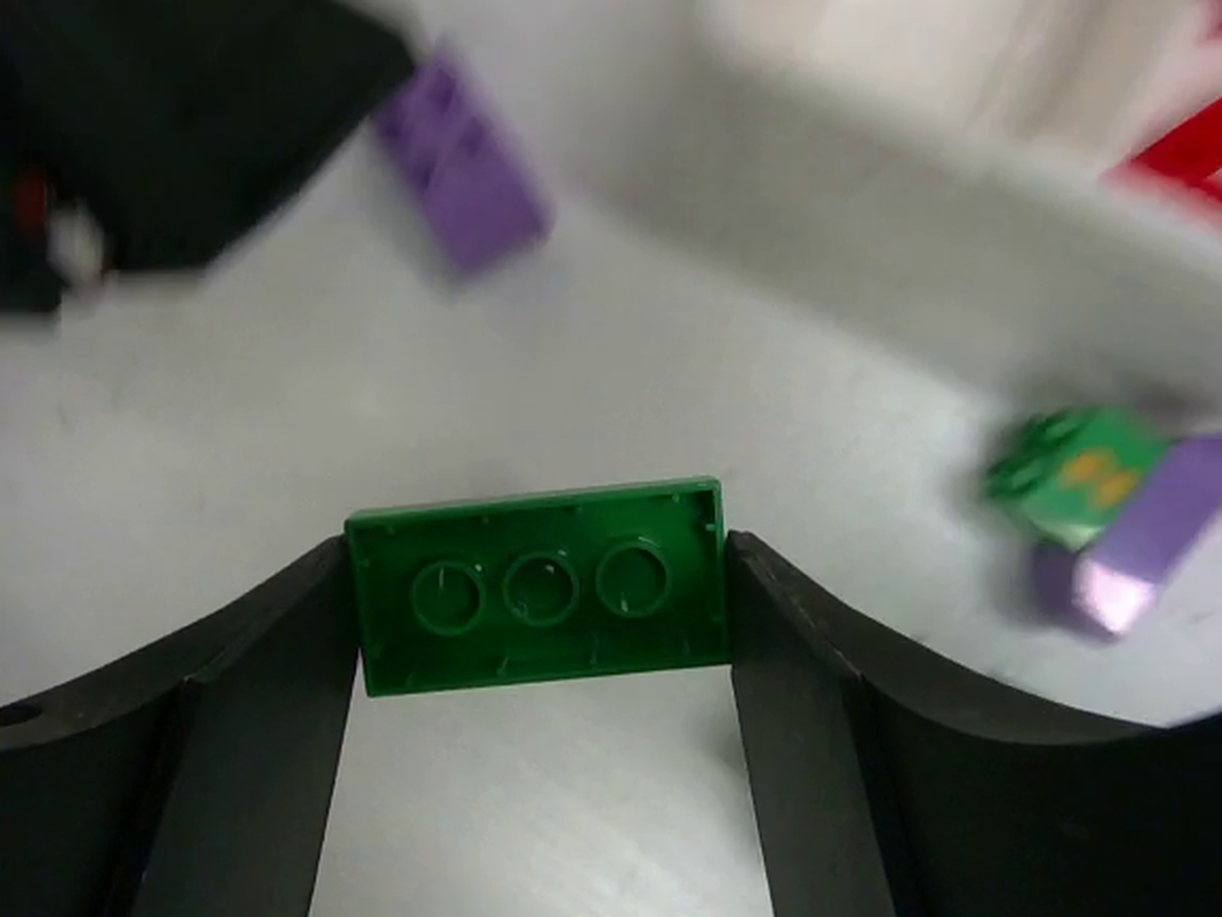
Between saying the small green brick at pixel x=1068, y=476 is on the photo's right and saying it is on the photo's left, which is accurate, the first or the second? The first.
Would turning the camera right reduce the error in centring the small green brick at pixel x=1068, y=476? Yes.
